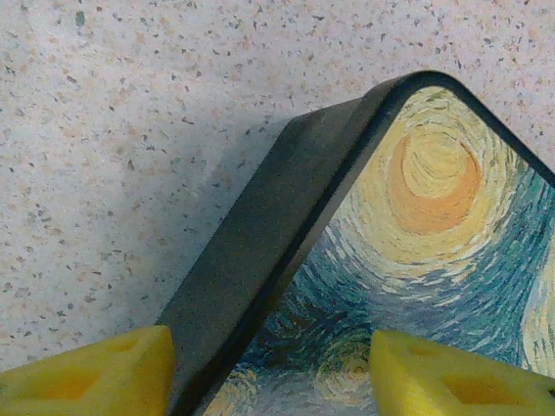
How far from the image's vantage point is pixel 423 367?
0.070 metres

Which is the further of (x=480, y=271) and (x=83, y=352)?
(x=480, y=271)

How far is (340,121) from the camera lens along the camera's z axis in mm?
105

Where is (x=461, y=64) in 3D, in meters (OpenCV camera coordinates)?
(0.090, -0.071, 0.188)

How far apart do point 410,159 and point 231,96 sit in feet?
0.303

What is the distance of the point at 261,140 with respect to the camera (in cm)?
16.5

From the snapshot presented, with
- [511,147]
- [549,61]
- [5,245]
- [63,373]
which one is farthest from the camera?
[549,61]

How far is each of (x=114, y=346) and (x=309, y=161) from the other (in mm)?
67

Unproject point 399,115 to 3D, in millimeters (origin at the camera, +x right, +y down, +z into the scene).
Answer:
(28, -21, 88)

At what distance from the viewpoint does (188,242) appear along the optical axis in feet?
0.533

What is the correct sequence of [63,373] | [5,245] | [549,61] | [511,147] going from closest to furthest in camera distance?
1. [63,373]
2. [511,147]
3. [5,245]
4. [549,61]

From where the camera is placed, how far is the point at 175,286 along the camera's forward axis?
0.163m

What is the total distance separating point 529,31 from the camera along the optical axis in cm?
19.7

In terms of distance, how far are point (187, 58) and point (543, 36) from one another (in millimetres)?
183

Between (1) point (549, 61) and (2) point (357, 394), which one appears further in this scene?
(1) point (549, 61)

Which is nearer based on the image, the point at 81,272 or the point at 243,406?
the point at 243,406

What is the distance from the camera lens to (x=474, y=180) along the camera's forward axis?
3.73 inches

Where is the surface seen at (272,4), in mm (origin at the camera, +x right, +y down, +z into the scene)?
(-2, -85, 159)

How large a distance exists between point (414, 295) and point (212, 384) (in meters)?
0.053

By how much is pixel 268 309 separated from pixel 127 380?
0.033 meters

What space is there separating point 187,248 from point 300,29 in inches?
4.15

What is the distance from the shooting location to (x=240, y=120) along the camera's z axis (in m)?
0.161

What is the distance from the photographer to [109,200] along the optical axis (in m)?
0.151
